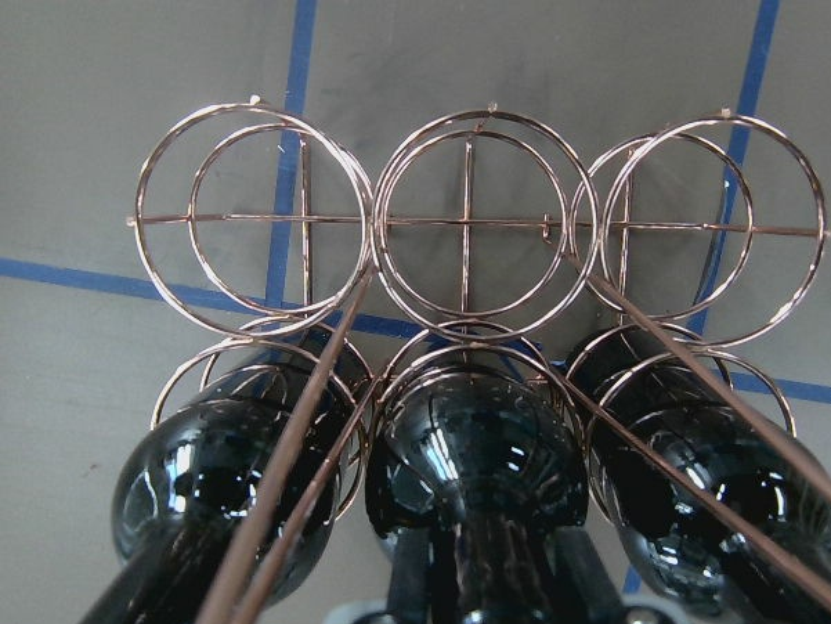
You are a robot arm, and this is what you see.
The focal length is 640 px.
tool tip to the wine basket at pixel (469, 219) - 0.225 m
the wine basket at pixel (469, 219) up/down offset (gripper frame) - up 0.102 m
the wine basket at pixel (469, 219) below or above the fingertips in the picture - above
